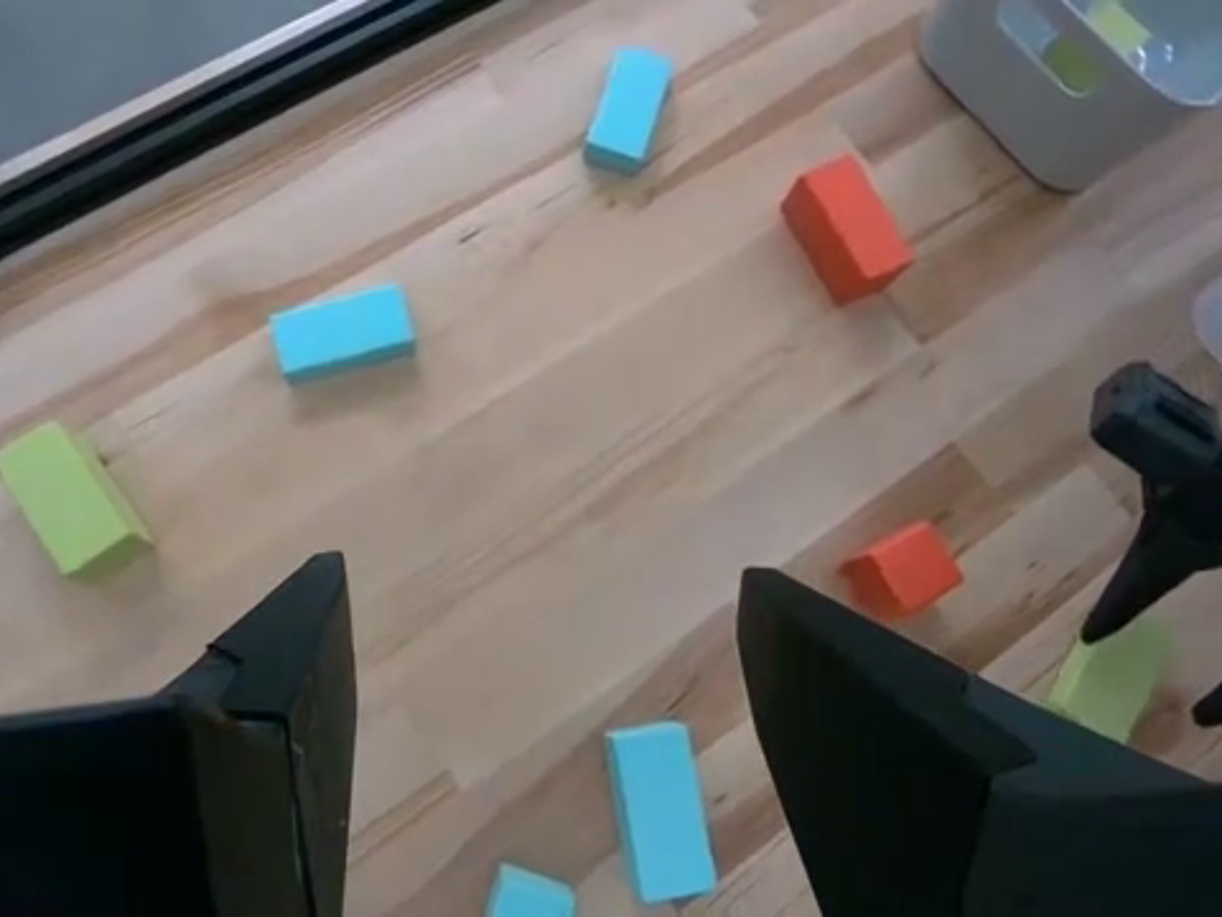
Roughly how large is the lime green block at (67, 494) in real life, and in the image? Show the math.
Physical span ≈ 6.4 cm
Edges: (29, 434), (112, 565)
Span in pixels = sqrt((112 - 29)^2 + (565 - 434)^2) = 155 px
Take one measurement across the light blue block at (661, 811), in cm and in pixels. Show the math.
Physical span ≈ 3.4 cm
Edges: (617, 820), (702, 804)
Span in pixels = sqrt((702 - 617)^2 + (820 - 804)^2) = 86 px
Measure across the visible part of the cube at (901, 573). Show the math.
Physical span ≈ 3.2 cm
Edges: (883, 540), (921, 609)
Span in pixels = sqrt((921 - 883)^2 + (609 - 540)^2) = 79 px
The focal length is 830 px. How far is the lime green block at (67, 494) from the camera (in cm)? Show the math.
Depth = focal length * physical span / span in pixels = 830 * 6.4 / 155 = 34.3 cm
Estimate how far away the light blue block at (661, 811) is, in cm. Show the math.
Depth = focal length * physical span / span in pixels = 830 * 3.4 / 86 = 32.8 cm
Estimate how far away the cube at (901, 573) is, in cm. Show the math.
Depth = focal length * physical span / span in pixels = 830 * 3.2 / 79 = 33.6 cm
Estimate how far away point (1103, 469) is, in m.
0.393
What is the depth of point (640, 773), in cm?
32.3
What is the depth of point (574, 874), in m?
0.332
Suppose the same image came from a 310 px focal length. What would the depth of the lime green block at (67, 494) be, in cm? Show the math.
Depth = focal length * physical span / span in pixels = 310 * 6.4 / 155 = 12.8 cm
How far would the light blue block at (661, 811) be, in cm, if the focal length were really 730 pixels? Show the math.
Depth = focal length * physical span / span in pixels = 730 * 3.4 / 86 = 28.9 cm
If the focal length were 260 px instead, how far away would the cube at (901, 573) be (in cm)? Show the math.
Depth = focal length * physical span / span in pixels = 260 * 3.2 / 79 = 10.5 cm
